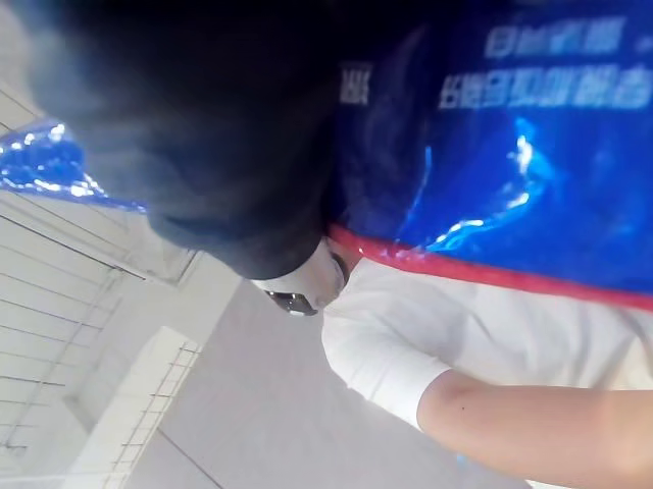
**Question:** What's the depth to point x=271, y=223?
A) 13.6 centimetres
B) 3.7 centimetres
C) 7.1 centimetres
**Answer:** C)

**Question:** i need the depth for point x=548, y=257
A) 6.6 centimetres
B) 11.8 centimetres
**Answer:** A)

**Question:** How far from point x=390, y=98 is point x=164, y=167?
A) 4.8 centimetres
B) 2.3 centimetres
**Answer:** A)

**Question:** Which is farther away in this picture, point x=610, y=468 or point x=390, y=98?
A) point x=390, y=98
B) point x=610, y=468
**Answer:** B)

